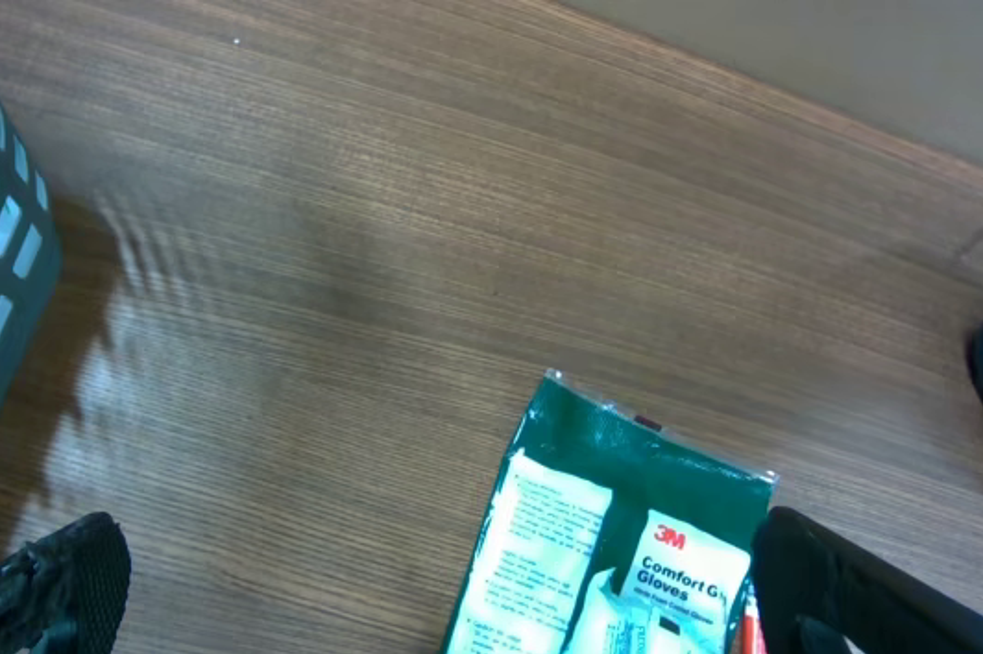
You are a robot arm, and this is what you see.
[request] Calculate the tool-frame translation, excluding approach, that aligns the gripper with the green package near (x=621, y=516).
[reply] right 88 millimeters, then down 135 millimeters
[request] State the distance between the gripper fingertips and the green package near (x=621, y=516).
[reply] 221 millimeters
